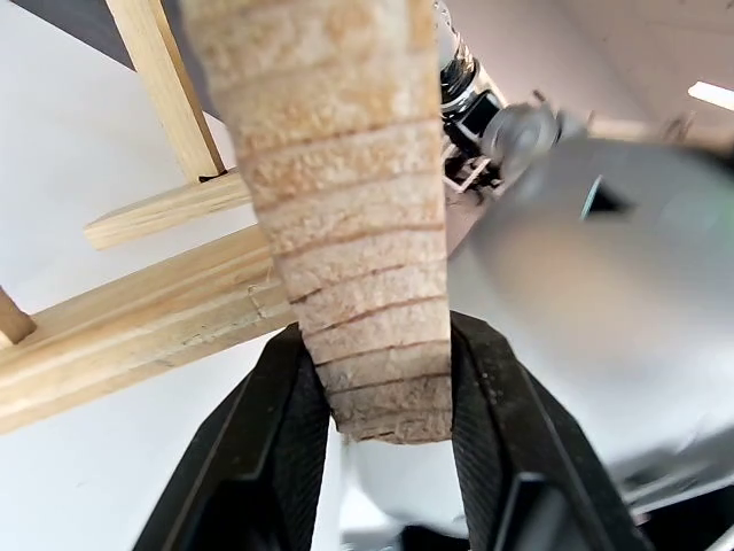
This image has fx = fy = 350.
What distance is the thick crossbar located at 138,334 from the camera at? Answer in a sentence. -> The camera is 4.1 in from the thick crossbar located at 138,334.
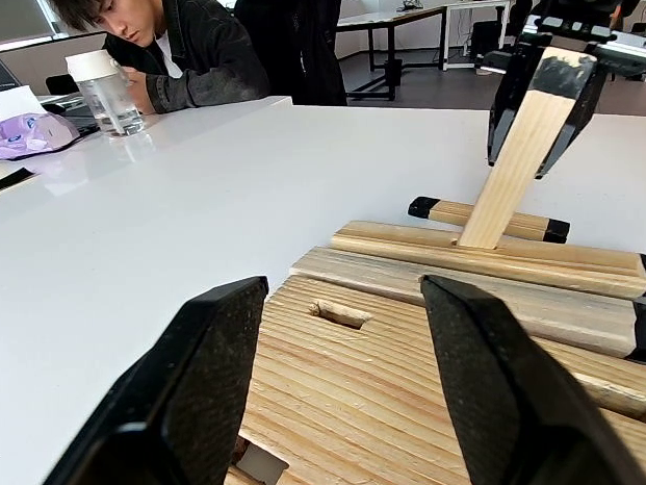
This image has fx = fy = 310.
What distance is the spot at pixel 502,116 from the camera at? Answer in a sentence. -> The camera is 8.6 in from the spot at pixel 502,116.
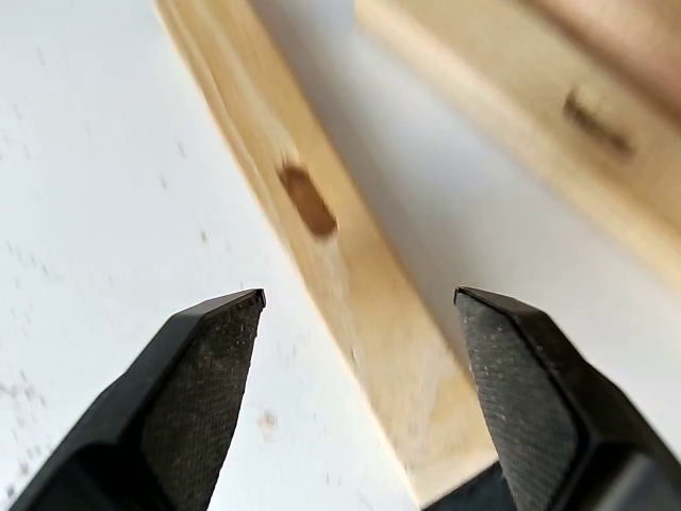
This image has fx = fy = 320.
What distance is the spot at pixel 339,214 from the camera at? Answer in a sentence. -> The camera is 5.1 in from the spot at pixel 339,214.
